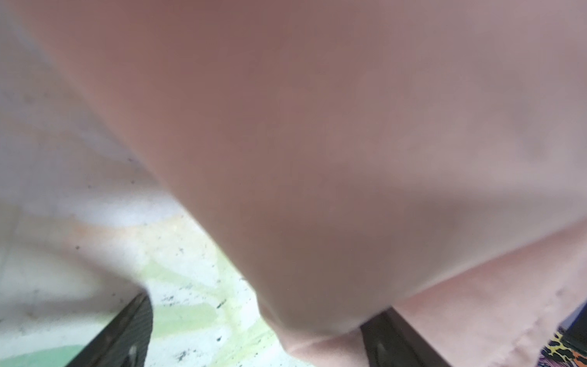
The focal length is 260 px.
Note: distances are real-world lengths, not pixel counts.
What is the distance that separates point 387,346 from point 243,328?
0.070m

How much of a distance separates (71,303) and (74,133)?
55 millimetres

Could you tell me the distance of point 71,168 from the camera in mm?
60

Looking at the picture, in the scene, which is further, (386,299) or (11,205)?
(386,299)

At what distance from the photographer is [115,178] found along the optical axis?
2.62 inches

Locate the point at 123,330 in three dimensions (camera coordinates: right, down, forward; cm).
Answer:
(-5.0, 4.0, 7.3)

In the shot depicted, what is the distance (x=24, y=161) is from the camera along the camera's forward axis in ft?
0.178

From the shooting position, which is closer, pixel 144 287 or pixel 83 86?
pixel 83 86

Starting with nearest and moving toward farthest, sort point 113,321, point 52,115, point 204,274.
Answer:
1. point 52,115
2. point 113,321
3. point 204,274

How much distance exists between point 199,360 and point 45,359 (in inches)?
2.39

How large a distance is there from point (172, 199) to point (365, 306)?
7.9 centimetres

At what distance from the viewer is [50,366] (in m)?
0.086

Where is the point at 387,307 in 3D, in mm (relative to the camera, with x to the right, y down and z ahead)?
(29, 36, 91)

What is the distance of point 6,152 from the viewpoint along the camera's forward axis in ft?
0.170

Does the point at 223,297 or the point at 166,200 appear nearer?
the point at 166,200

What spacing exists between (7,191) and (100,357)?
45 millimetres

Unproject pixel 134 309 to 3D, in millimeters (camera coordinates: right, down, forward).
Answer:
(-51, 38, 81)

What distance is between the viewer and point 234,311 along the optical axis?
4.69 inches

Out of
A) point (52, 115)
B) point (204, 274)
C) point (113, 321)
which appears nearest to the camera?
point (52, 115)

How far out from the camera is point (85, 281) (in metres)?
0.077

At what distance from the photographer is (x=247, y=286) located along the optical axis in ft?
0.378

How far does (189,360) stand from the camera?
0.121 meters

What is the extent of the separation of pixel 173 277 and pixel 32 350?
0.048 m
